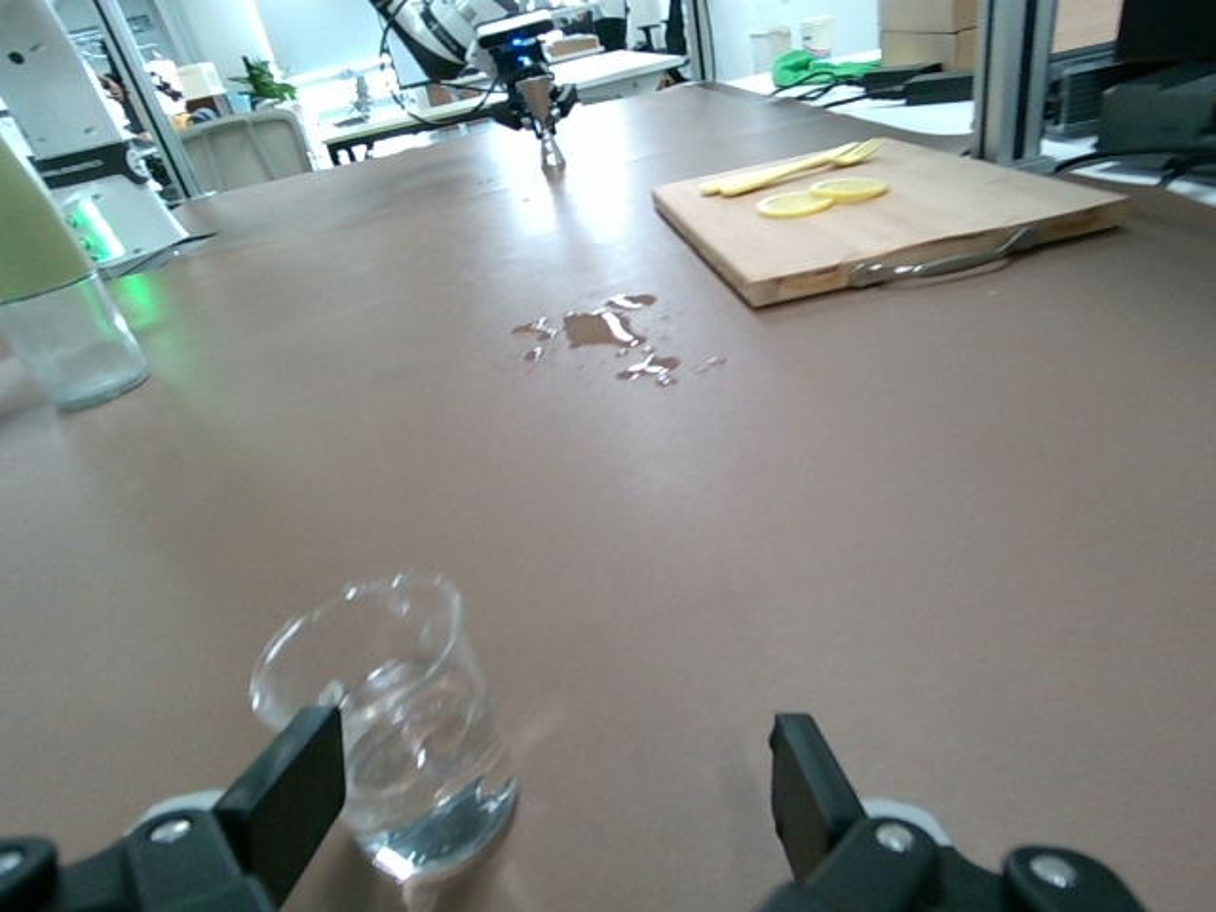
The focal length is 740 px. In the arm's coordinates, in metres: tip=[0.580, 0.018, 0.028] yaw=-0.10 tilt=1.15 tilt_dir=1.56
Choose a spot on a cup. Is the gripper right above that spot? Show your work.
Cup: pixel (382, 654)
Spot straight below the gripper: (598, 819)
Offset right in the picture ≈ -0.066 m
Offset up in the picture ≈ 0.057 m
Picture right, in the arm's axes = (cos(yaw), sin(yaw)) = (cos(-0.10), sin(-0.10)) = (0.995, -0.100)
Picture up, in the arm's axes = (-sin(yaw), cos(yaw)) = (0.100, 0.995)
Move = offset right * picture right + offset up * picture up = -0.066 * (0.995, -0.100) + 0.057 * (0.100, 0.995) = (-0.060, 0.063) m
New position = tip + move = (0.580, 0.018) + (-0.060, 0.063) = (0.520, 0.081) m
Length of the move = sqrt((-0.060)^2 + 0.063^2) = 0.087 m
Lined up (within 0.02 m)? 0.087 >= 0.02, so no
